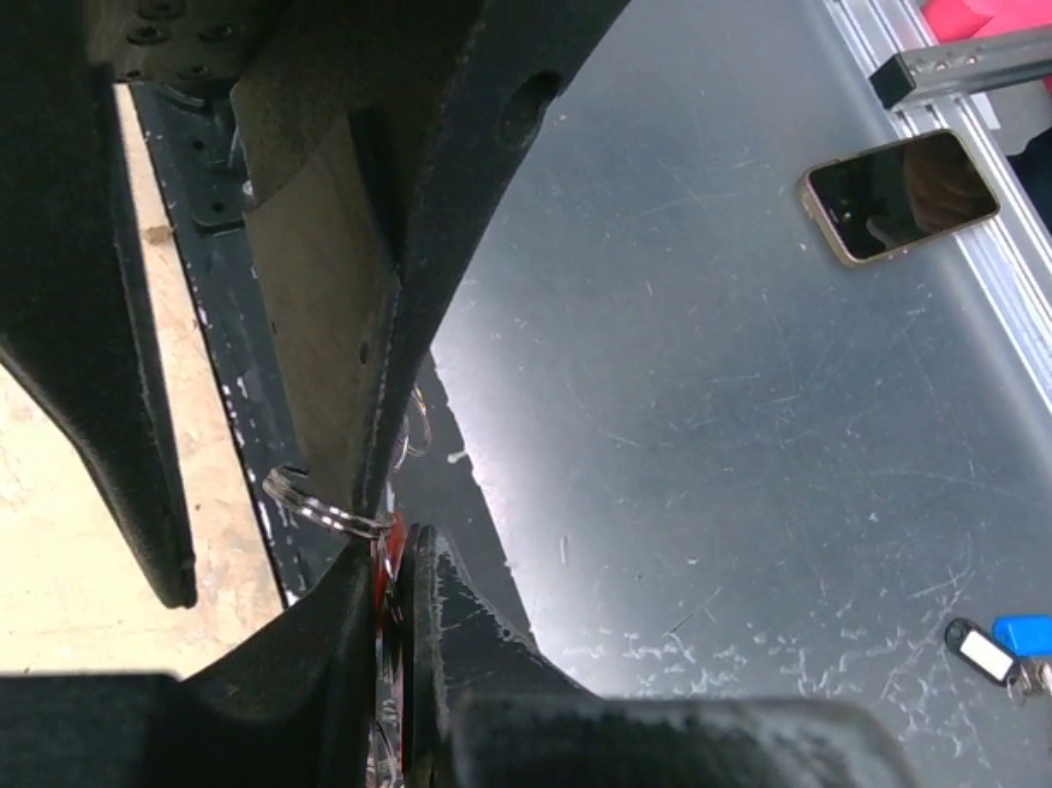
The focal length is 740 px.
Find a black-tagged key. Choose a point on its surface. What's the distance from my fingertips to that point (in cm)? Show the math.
Where the fingertips would meet: at (403, 539), depth: about 14.8 cm
Black-tagged key: at (970, 642), depth: about 42.2 cm
Forward = object depth - fingertip depth = 42.2 - 14.8 = 27.4 cm
Right of the fingertips: about 31.3 cm
Down from the fingertips: about 10.6 cm
Straight-line distance = sqrt(forward^2 + right^2 + down^2) = sqrt(27.4^2 + 31.3^2 + 10.6^2) = 42.9 cm
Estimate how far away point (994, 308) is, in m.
0.507
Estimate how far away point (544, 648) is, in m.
0.372
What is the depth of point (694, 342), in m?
0.443
